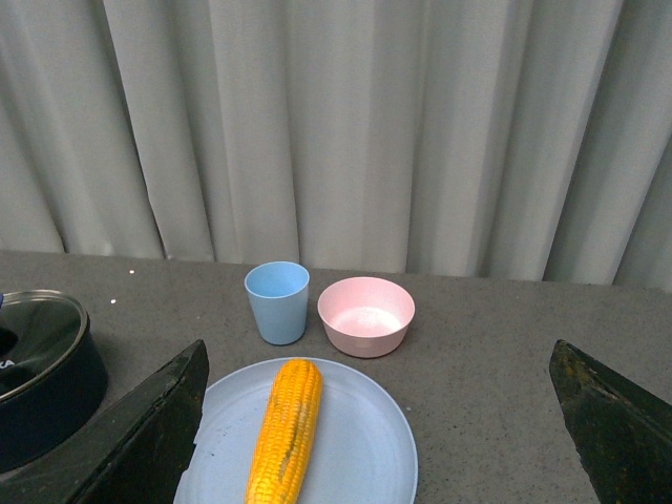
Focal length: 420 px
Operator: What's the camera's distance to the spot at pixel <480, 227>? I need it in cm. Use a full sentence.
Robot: The range from the camera to the spot at pixel <480, 227> is 62.2 cm.
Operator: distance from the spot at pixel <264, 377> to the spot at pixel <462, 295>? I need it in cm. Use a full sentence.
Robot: The spot at pixel <264, 377> and the spot at pixel <462, 295> sit about 31.5 cm from each other.
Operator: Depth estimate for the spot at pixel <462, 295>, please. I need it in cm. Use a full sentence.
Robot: The distance from the camera to the spot at pixel <462, 295> comes out to 60.7 cm.
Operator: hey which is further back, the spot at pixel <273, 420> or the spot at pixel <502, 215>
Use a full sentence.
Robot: In this photo, of the spot at pixel <273, 420> and the spot at pixel <502, 215>, the more distant one is the spot at pixel <502, 215>.
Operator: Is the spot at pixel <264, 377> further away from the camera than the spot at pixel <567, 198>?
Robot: No.
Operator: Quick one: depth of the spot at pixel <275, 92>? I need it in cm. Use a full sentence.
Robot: The spot at pixel <275, 92> is at a depth of 53.5 cm.
